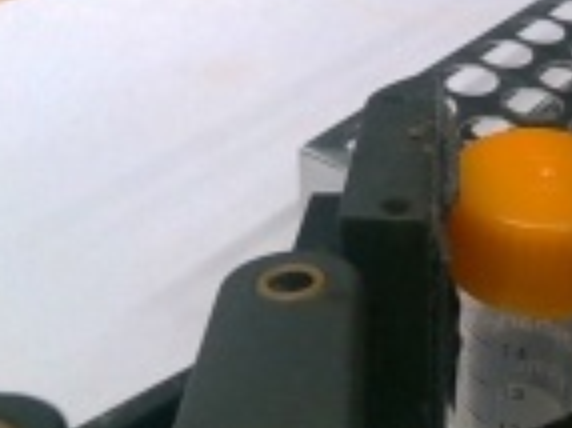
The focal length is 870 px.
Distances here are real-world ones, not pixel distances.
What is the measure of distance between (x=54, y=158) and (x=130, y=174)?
0.033 meters

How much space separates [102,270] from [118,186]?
0.048m

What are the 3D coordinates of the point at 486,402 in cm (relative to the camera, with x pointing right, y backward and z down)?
(2.7, -11.5, 2.5)

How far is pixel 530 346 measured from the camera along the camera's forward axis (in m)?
0.099

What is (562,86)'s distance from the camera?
0.271 metres

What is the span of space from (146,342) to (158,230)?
5.5cm

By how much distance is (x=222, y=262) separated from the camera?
1.056 feet

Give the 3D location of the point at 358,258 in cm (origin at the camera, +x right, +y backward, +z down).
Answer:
(0.7, -7.9, 0.4)

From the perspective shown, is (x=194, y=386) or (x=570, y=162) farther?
(x=570, y=162)

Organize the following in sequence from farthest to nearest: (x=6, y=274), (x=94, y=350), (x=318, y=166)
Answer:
1. (x=6, y=274)
2. (x=94, y=350)
3. (x=318, y=166)

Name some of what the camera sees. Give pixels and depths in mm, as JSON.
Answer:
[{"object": "orange cap", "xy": [550, 214], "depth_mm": 86}]

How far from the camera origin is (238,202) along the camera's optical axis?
0.348 m

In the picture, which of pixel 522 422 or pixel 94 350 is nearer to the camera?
pixel 522 422

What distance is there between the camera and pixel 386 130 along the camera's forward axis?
0.095 meters

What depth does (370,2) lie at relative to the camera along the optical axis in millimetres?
482

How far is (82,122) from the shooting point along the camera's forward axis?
15.51 inches

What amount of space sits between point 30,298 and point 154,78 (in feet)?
0.477

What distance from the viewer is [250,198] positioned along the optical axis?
349mm
